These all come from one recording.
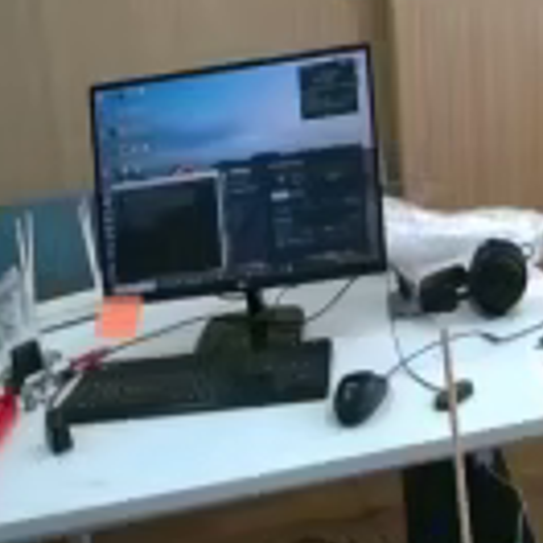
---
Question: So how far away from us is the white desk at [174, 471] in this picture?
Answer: 75.5 cm

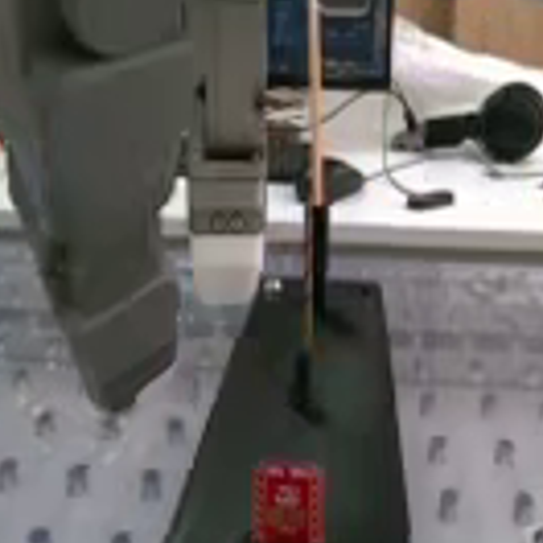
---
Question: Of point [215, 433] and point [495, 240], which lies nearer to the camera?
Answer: Point [215, 433]

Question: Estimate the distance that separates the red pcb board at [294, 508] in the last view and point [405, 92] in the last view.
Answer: 89.6 cm

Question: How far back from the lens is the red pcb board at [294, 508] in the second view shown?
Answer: 15.0 cm

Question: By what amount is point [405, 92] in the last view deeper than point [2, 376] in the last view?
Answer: 71.7 cm

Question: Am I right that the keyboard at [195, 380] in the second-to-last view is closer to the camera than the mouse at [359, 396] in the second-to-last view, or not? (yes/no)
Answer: No

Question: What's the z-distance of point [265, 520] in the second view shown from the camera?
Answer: 15.0 cm

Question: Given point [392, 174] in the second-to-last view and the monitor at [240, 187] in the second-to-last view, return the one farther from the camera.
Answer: Point [392, 174] in the second-to-last view

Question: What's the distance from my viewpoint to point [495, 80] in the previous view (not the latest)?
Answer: 246.0 cm

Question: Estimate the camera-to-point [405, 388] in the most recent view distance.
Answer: 23.5 cm

